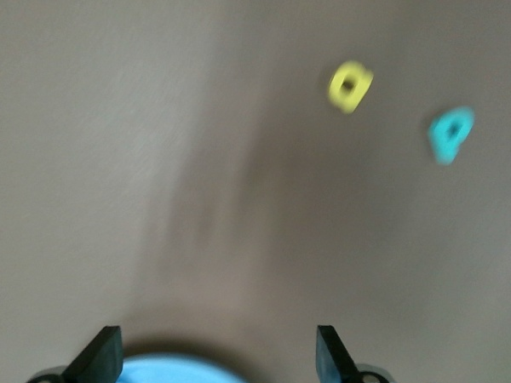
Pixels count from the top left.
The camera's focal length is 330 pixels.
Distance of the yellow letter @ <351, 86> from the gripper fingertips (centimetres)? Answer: 18
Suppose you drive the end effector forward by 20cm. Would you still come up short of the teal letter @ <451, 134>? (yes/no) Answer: no
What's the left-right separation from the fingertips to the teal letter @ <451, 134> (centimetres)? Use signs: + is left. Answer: -16
